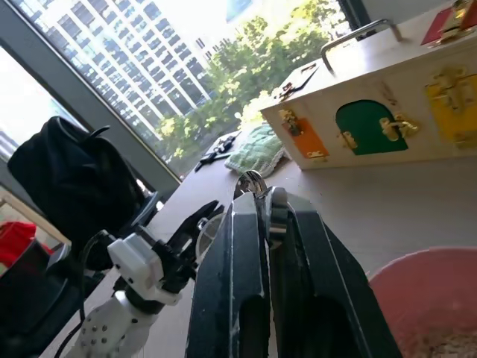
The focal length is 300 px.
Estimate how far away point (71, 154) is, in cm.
83.3
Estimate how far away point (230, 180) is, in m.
0.652
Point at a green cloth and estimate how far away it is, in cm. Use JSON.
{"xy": [261, 152], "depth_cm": 58.0}
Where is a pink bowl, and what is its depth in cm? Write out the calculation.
Position in the image: (440, 270)
Edges: (418, 252), (446, 331)
Apparent size = sqrt((446 - 418)^2 + (331 - 252)^2) = 84 px
Physical size ≈ 5.8 cm
Depth = focal length * physical size / apparent size = 300 * 5.8 / 84 = 20.7 cm
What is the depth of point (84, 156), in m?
0.846
